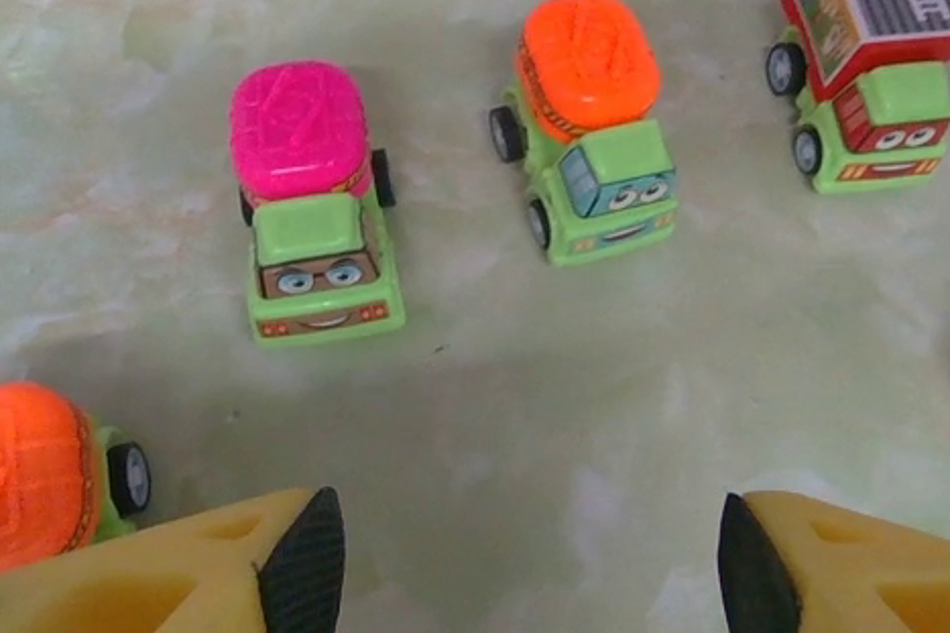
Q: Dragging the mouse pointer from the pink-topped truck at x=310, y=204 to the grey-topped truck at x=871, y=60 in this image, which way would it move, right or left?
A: Right
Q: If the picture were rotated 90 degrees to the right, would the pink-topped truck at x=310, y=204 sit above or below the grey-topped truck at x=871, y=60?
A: Above
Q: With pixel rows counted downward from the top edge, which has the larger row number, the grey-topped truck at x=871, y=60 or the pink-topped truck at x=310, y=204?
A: The pink-topped truck
